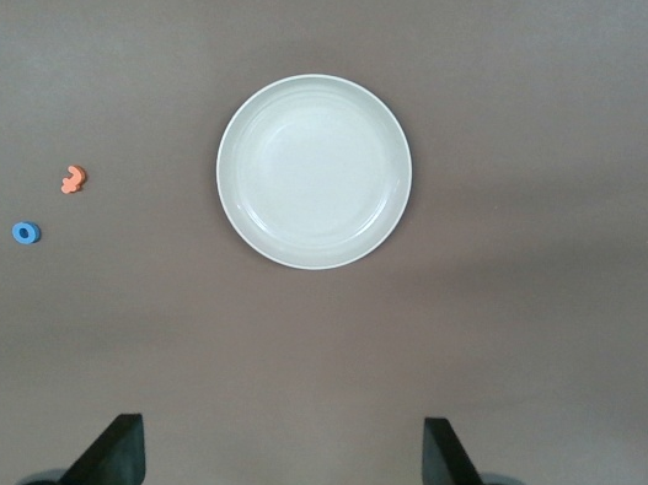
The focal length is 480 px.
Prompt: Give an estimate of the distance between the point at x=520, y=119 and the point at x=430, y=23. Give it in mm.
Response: Approximately 134 mm.

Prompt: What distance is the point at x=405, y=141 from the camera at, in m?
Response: Approximately 0.475 m.

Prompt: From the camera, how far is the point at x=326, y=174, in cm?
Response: Approximately 50.5 cm.

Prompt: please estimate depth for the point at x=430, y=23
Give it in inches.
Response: Approximately 18.4 in.

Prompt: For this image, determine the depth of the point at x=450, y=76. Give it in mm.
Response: Approximately 481 mm.

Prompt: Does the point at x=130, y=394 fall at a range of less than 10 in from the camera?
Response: No.

